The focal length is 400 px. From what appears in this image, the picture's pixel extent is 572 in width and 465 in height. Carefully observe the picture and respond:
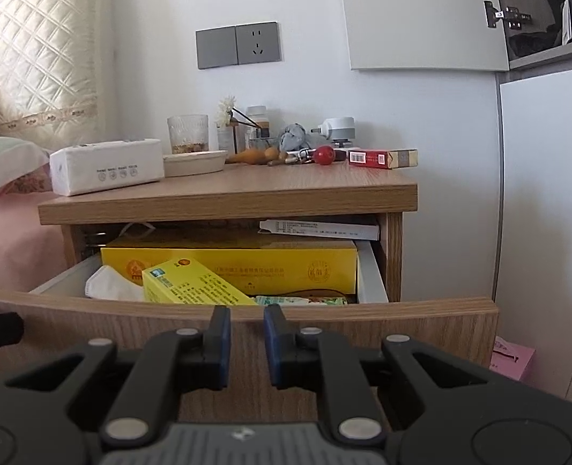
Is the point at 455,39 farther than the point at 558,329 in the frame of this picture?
Yes

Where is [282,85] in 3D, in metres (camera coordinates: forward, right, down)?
(0.772, -0.003, -0.297)

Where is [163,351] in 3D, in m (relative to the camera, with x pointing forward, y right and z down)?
(0.084, -0.027, 0.027)

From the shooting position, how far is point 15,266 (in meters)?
0.43

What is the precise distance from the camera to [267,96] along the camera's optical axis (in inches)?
30.69

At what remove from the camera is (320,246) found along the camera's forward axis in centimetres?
40.7

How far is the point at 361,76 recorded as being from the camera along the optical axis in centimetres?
75.6

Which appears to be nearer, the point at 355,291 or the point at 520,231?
the point at 355,291

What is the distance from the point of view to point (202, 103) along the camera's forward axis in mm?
790

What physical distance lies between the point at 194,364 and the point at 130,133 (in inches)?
32.69

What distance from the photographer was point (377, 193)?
0.35 m

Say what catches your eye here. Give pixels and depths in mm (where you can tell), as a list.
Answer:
- large yellow box (238, 257): 400 mm
- glass (187, 134)
- smaller yellow box (189, 286): 330 mm
- red box (382, 158): 474 mm
- dish (194, 163): 566 mm
- red ball (325, 155): 575 mm

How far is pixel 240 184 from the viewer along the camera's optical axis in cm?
41.6

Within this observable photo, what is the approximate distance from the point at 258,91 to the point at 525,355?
728mm

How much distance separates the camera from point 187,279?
1.112 ft

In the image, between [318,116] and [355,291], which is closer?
[355,291]

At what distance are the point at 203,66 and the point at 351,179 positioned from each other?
0.53m
